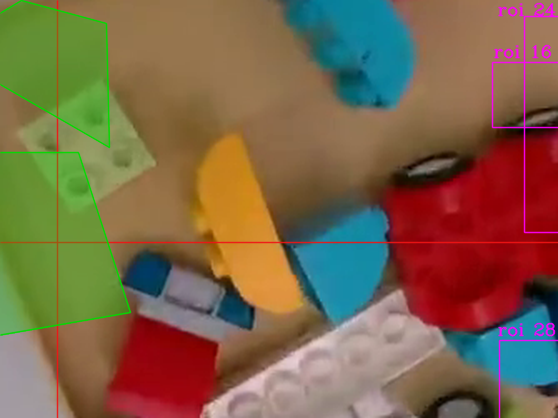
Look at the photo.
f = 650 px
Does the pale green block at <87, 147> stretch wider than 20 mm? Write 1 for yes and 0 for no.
1
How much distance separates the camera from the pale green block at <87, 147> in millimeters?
about 211 mm
